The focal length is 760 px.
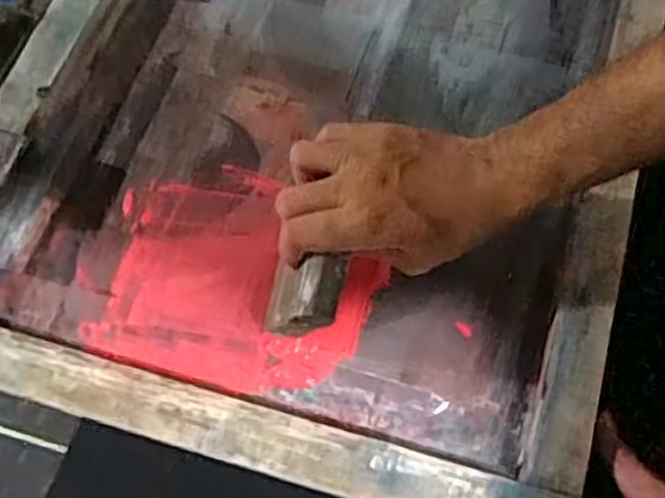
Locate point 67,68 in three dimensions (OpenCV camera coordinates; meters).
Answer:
(-0.198, -0.140, 0.594)

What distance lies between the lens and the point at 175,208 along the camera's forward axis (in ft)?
1.909

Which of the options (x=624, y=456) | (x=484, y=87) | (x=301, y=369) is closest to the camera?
(x=624, y=456)

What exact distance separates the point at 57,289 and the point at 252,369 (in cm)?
15.3

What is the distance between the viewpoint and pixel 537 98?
1.940 ft

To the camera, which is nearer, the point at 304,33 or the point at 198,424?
the point at 198,424

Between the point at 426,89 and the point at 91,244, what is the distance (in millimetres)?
276

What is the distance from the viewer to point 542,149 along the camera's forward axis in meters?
0.413

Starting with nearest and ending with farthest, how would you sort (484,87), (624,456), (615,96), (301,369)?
(615,96)
(624,456)
(301,369)
(484,87)

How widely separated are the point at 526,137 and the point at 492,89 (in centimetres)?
18.3

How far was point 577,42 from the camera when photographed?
1.976 feet

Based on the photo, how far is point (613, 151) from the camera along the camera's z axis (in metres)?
0.398

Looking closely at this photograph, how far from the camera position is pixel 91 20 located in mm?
607

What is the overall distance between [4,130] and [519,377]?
0.401 metres

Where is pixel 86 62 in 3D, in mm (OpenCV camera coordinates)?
(-186, -147, 603)

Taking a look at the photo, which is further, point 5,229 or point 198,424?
point 5,229

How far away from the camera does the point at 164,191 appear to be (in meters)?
0.587

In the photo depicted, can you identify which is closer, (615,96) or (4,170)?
(615,96)

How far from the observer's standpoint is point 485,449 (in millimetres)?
507

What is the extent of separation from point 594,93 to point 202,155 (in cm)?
31.1

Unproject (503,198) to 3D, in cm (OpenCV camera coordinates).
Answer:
(9.8, -2.9, 42.2)

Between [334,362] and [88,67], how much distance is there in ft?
0.976

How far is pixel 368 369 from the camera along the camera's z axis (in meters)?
0.530
